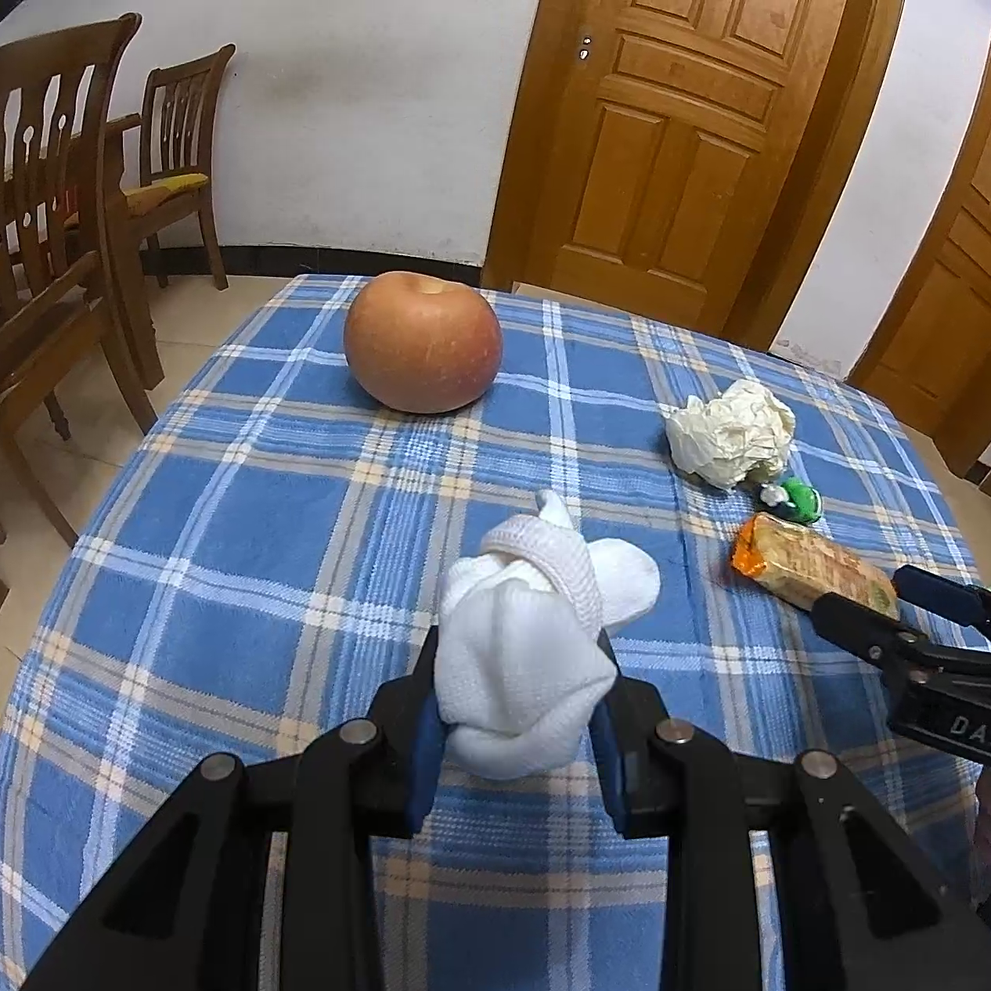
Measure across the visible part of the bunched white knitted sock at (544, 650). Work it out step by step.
Actual span ~ 4.1 cm
Endpoints: (440, 595), (611, 685)
Span in pixels = sqrt((611 - 440)**2 + (685 - 595)**2) = 193 px
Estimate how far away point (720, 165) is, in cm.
115.6
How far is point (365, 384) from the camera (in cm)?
20.9
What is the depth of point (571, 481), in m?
0.218
